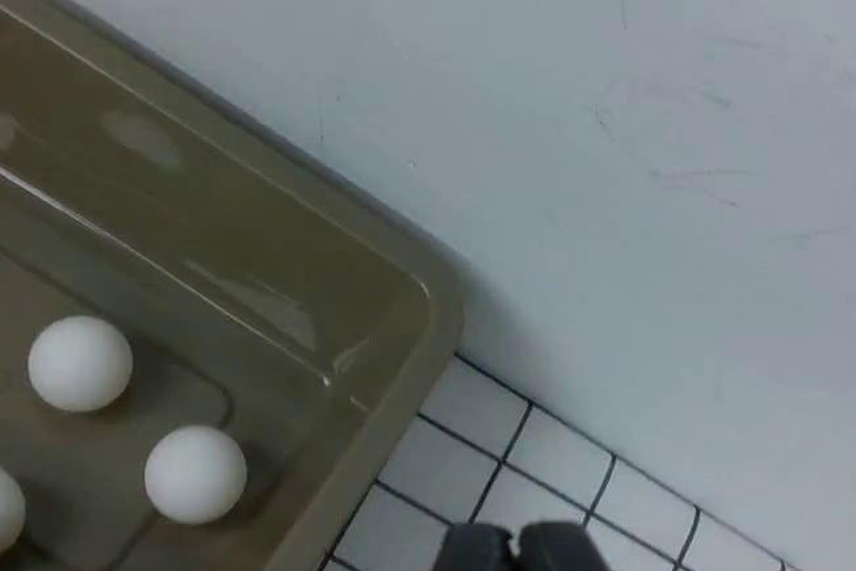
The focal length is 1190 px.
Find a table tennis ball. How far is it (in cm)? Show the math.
Pixel: (80, 349)
Opposite edges: (80, 317), (80, 411)
Size in pixels = 411 − 317 = 94 px
Physical size ≈ 3.8 cm
Distance from the camera = focal length × physical size ÷ size in pixels = 1190 × 3.8 ÷ 94 = 48.1 cm
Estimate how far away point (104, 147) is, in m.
0.500
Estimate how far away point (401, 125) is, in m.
0.447
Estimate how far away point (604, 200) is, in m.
0.424
